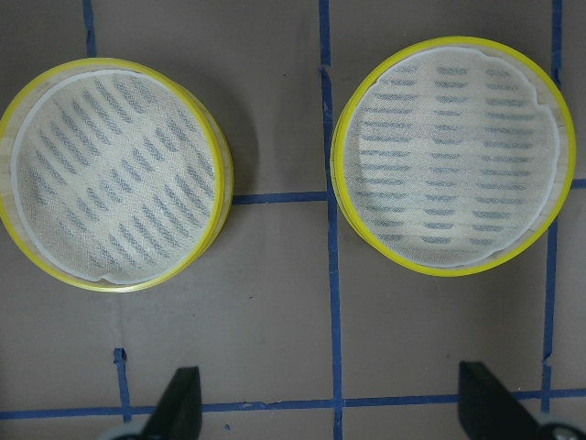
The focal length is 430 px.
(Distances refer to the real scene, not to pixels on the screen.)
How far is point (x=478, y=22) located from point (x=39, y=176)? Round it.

Approx. 47cm.

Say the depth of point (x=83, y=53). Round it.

Approx. 44cm.

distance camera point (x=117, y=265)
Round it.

Approx. 43cm.

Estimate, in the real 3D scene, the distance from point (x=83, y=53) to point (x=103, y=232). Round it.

Approx. 19cm.

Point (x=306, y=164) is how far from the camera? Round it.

Approx. 46cm.

